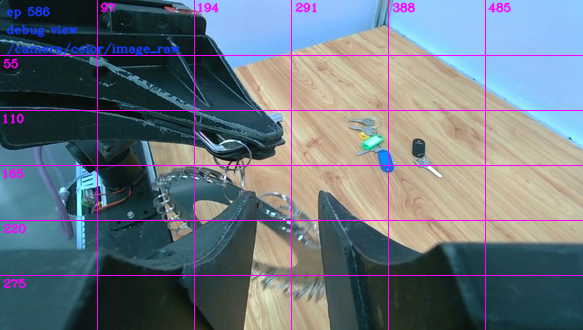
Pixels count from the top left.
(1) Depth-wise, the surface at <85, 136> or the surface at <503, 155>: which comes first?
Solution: The surface at <85, 136>
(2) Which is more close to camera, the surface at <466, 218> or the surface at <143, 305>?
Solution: The surface at <143, 305>
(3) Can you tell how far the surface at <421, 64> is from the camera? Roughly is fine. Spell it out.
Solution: Seventy-two centimetres
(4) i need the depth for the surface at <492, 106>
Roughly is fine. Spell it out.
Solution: Sixty-one centimetres
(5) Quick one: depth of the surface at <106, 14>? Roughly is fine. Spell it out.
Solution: Fourteen centimetres
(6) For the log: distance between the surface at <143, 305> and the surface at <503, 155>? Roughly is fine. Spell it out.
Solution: Sixty-three centimetres
